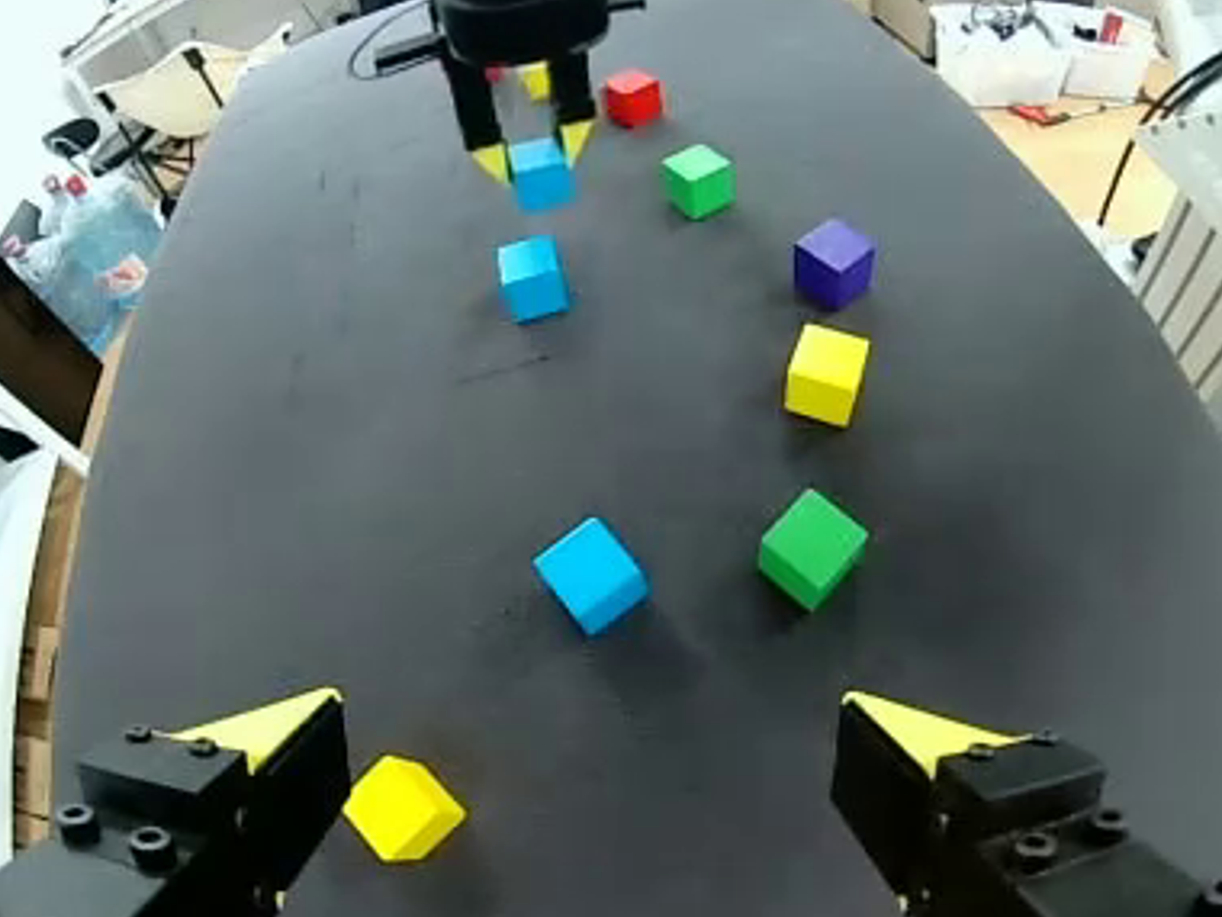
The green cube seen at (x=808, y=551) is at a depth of 10 inches.
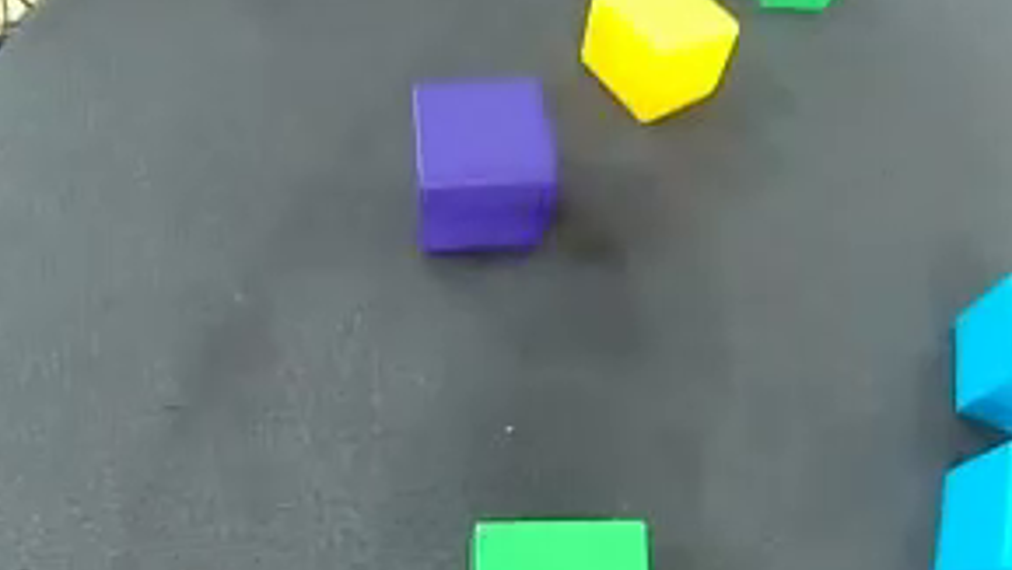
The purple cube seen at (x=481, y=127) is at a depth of 6 inches.
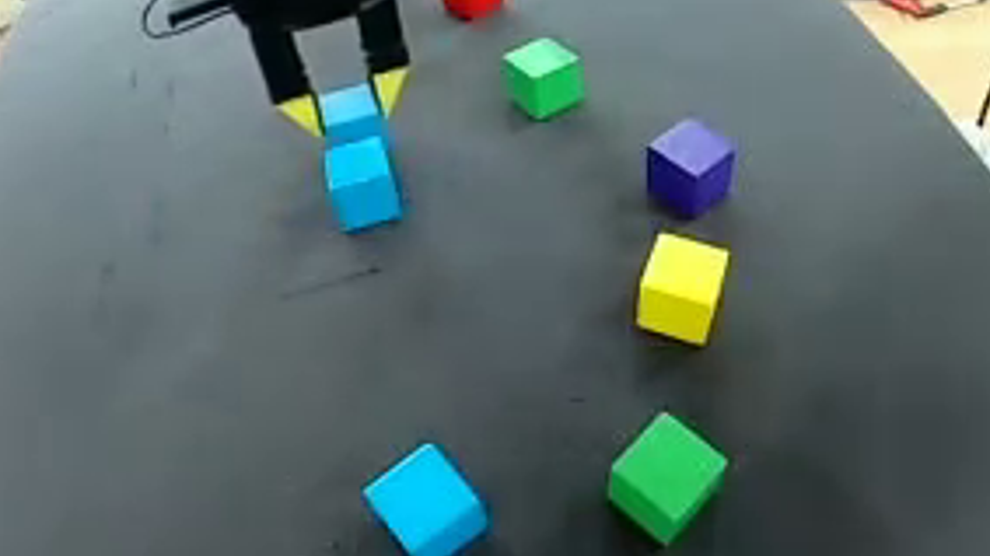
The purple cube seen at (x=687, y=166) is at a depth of 12 inches.
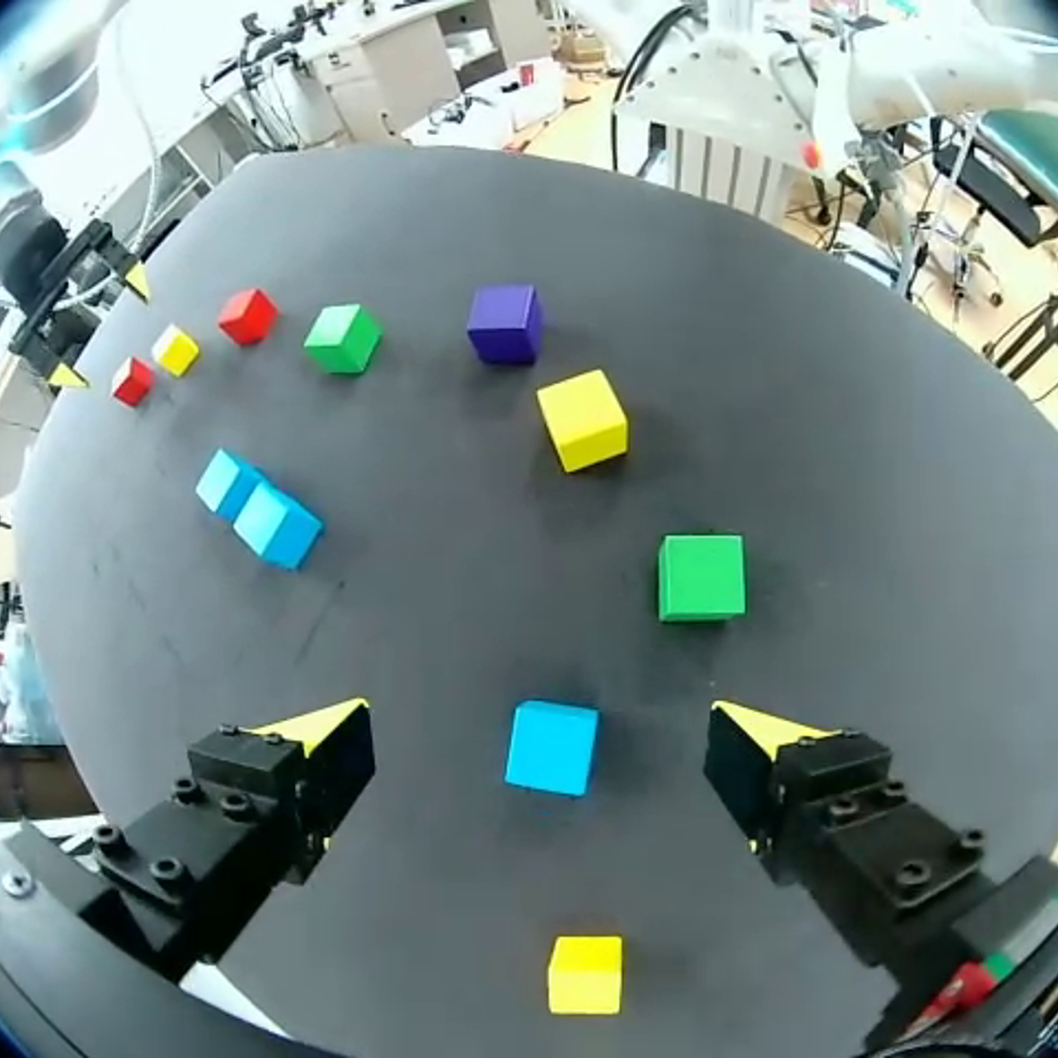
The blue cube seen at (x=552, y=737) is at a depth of 6 inches.
